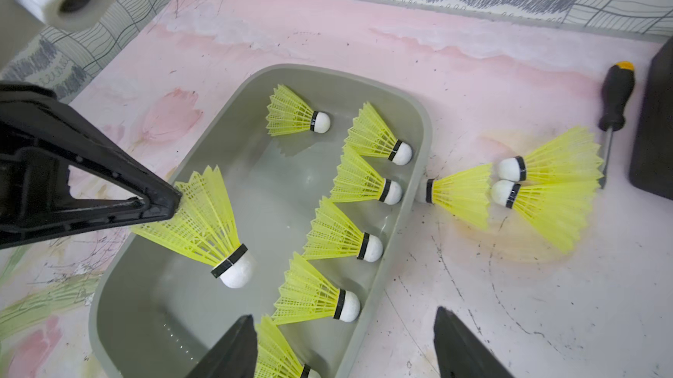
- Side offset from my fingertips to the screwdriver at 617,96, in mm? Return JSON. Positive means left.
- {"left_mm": -307}
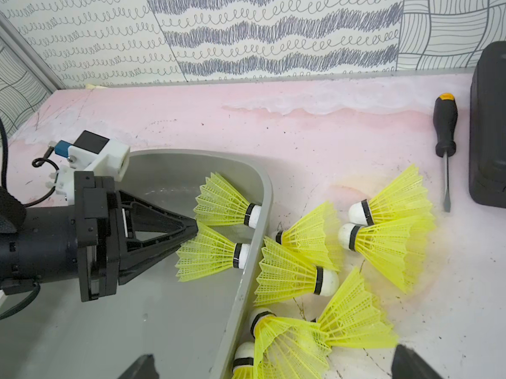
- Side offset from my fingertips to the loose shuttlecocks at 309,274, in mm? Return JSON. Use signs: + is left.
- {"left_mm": -33}
